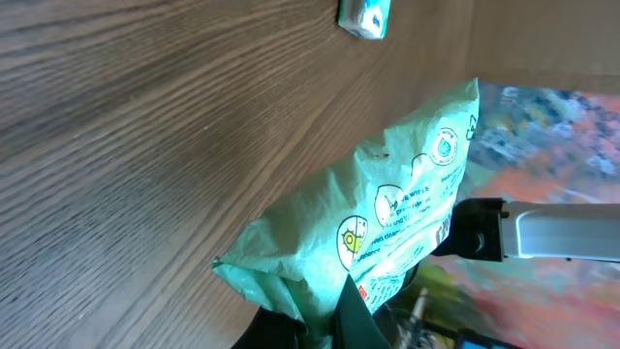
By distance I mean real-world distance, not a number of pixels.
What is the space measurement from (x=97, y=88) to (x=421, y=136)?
130mm

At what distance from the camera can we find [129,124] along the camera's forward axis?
0.474ft

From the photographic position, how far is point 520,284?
1.251m

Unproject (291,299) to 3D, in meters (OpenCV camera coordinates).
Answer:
(-0.005, 0.028, 0.072)

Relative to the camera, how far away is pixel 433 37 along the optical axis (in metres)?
0.505

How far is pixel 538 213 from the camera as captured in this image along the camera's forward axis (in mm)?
346

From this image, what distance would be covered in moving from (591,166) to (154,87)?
1043 mm

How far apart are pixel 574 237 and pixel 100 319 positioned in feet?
1.379

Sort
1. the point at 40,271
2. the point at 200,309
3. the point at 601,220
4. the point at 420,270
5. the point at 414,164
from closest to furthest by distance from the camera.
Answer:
the point at 414,164
the point at 40,271
the point at 200,309
the point at 601,220
the point at 420,270

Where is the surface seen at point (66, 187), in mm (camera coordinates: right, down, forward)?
(-102, 5, 129)

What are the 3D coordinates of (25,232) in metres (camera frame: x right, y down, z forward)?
(-0.112, 0.022, 0.122)

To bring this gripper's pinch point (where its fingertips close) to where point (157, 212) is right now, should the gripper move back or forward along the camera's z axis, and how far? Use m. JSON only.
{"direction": "forward", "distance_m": 0.073}

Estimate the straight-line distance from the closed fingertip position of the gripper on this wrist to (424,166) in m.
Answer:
0.052

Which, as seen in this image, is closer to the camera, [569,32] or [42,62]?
[42,62]

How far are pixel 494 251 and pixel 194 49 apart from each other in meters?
0.374

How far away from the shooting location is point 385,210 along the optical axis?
0.296 feet

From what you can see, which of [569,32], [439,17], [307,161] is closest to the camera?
[307,161]

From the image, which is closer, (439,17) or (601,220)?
(601,220)

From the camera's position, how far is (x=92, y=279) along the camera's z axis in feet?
0.485

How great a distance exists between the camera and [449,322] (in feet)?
5.443

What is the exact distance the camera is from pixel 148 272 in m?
0.173

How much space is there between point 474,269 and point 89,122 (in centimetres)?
150.0

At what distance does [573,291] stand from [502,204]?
1.112 metres

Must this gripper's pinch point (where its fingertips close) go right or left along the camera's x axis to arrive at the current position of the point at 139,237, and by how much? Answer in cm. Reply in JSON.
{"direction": "left", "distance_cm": 8.8}

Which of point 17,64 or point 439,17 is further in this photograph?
point 439,17

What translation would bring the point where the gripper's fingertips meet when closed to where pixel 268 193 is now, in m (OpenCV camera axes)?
(-0.032, -0.020, 0.151)

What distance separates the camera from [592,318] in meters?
1.171
